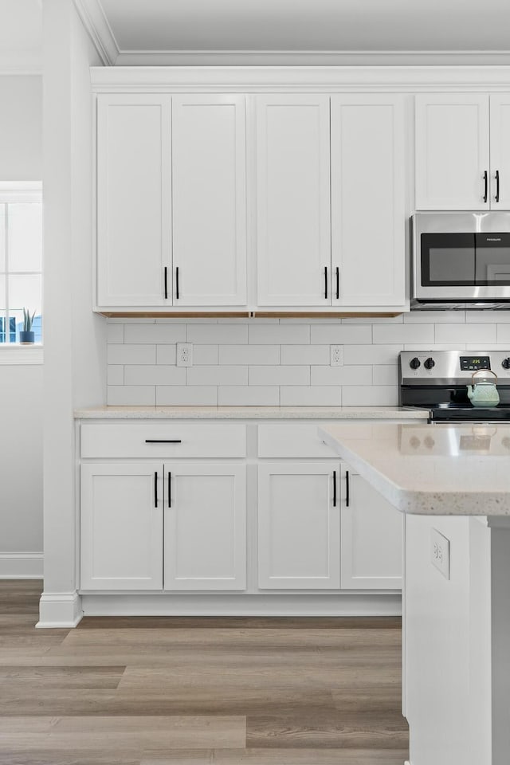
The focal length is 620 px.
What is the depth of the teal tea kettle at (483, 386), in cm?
305.1
